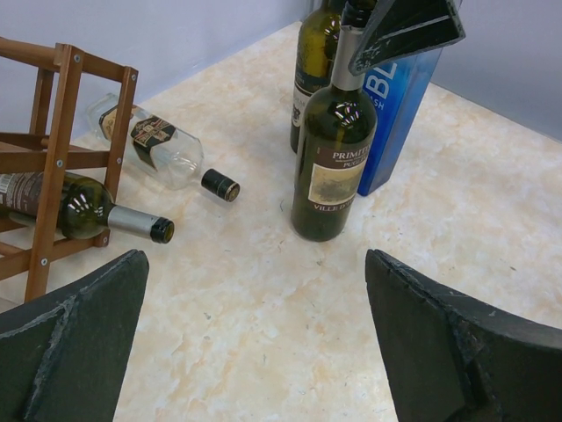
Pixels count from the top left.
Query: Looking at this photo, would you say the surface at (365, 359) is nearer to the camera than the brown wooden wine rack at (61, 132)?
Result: no
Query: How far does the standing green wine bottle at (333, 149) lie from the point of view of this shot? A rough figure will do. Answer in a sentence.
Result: The camera is separated from the standing green wine bottle at (333, 149) by 37 centimeters.
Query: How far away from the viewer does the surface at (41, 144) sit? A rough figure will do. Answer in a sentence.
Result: The camera is separated from the surface at (41, 144) by 48 centimeters.
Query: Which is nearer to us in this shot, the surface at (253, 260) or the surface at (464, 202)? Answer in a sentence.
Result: Of the surface at (253, 260) and the surface at (464, 202), nearest the camera position is the surface at (253, 260).
